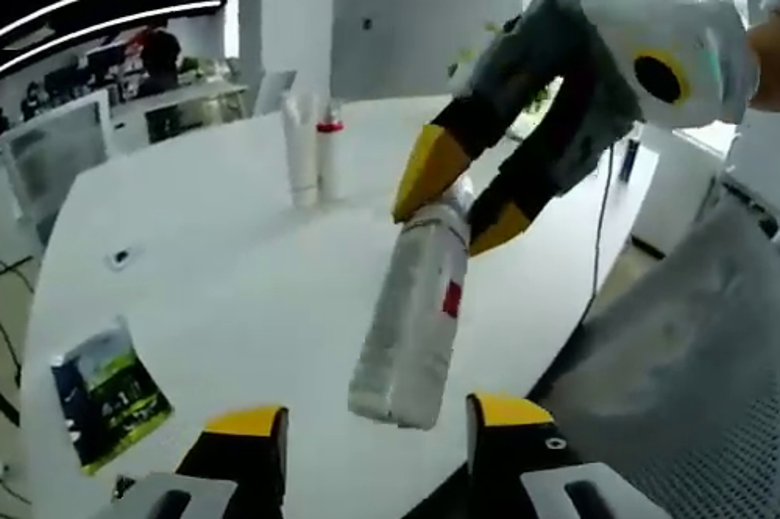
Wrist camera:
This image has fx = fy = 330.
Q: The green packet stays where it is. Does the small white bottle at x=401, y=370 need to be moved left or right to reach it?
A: Left.
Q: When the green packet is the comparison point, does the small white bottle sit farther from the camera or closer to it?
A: Closer.
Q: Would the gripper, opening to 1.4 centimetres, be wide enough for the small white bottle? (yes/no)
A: No.
